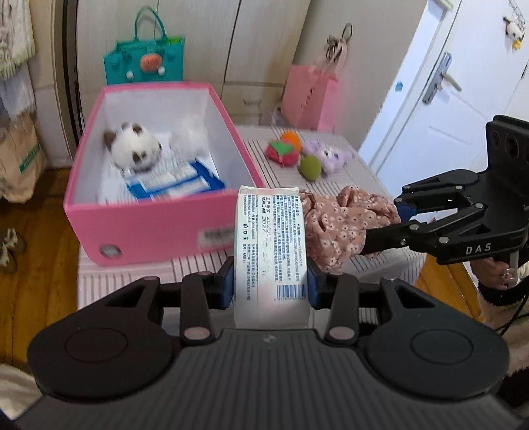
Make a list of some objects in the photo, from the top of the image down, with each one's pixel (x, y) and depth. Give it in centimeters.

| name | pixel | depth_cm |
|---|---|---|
| teal handbag | [136, 60] | 66.9 |
| pink gift bag | [310, 97] | 94.6 |
| orange plush ball | [291, 137] | 50.1 |
| panda plush toy | [133, 148] | 31.7 |
| red strawberry plush | [284, 154] | 45.7 |
| purple plush toy | [332, 158] | 48.4 |
| green plush ball | [310, 167] | 45.2 |
| blue and white packet | [186, 179] | 35.7 |
| pink storage box | [118, 234] | 21.2 |

